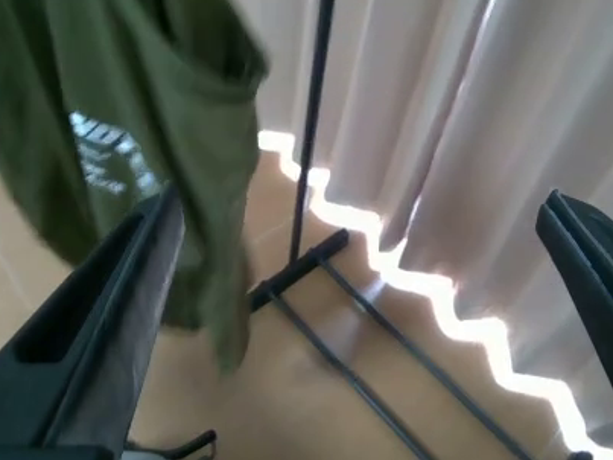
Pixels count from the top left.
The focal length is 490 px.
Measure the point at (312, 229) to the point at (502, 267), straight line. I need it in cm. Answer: 47.5 cm
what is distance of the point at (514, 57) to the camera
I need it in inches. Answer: 28.7 in
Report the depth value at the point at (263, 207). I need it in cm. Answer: 130.9 cm
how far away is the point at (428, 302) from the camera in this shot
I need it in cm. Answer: 115.1 cm
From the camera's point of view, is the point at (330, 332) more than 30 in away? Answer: yes
